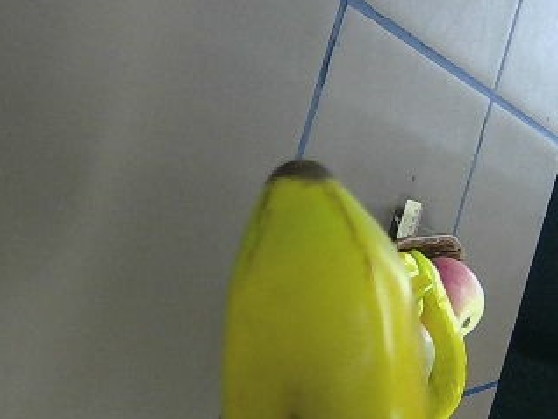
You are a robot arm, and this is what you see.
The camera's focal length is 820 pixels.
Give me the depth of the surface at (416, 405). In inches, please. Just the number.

5.5

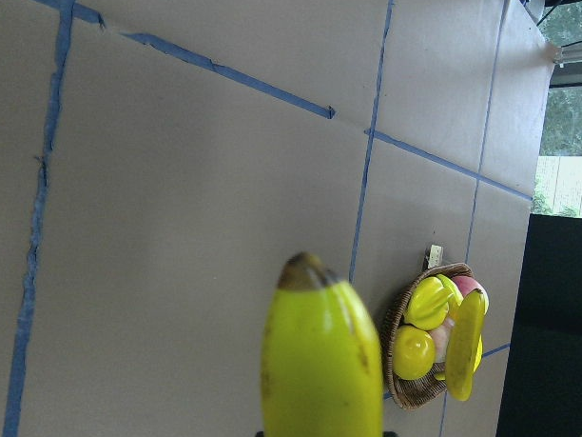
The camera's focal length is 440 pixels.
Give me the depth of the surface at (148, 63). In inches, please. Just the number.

14.1

